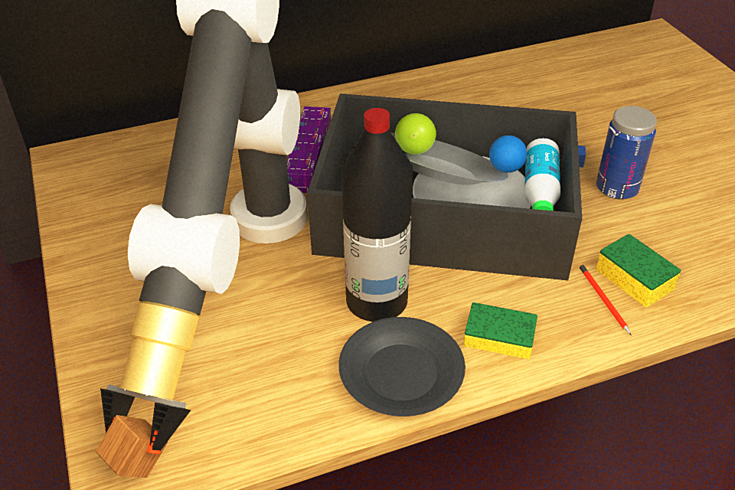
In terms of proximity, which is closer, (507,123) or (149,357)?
(149,357)

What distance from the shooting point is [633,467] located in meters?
2.035

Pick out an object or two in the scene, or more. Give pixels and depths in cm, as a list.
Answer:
- ball (507,154): 122.2 cm
- plate (454,164): 129.6 cm

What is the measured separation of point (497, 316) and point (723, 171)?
0.552 metres

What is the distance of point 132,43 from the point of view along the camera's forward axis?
143.6 centimetres

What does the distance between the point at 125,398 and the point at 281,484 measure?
21.0 centimetres

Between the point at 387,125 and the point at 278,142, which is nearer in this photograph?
the point at 387,125

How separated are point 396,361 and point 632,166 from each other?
1.649ft

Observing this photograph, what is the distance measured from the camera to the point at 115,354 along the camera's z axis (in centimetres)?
109.4

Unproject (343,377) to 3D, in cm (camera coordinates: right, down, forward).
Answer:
(-3.1, 16.8, 103.8)

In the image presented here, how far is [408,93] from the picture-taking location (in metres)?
1.561

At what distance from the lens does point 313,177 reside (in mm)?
1179

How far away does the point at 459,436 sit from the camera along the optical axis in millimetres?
2106

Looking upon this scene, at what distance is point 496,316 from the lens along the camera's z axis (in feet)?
3.609

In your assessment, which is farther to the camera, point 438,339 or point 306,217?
point 306,217

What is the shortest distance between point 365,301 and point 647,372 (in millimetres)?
1406

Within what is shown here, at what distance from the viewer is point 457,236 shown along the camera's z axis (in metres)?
1.164

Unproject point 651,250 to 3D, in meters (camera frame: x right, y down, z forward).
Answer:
(0.408, 0.008, 1.176)
